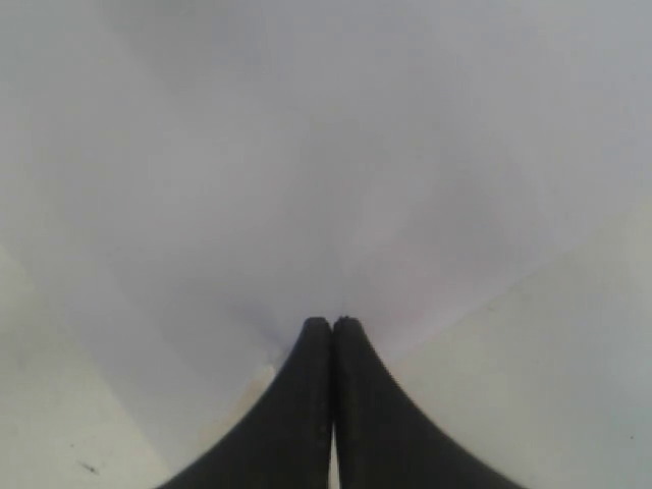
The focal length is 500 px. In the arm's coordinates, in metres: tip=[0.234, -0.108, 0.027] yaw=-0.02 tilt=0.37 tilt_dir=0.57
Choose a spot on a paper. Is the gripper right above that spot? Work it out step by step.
Paper: at (307, 153)
Spot straight below the gripper: (312, 331)
Error right in the image ≈ -0.001 m
Error up in the image ≈ 0.047 m
Image right, in the arm's axes = (cos(yaw), sin(yaw)) = (cos(-0.02), sin(-0.02)) = (1.000, -0.020)
Image up, in the arm's axes = (-sin(yaw), cos(yaw)) = (0.020, 1.000)
Move = error right × image right + error up × image up = -0.001 × (1.000, -0.020) + 0.047 × (0.020, 1.000) = (0.000, 0.047) m
New position = tip + move = (0.234, -0.108) + (0.000, 0.047) = (0.234, -0.061) m
Length of the move = √(0.000² + 0.047²) = 0.047 m
Lined up (within 0.02 m)? 0.047 ≥ 0.02, so no
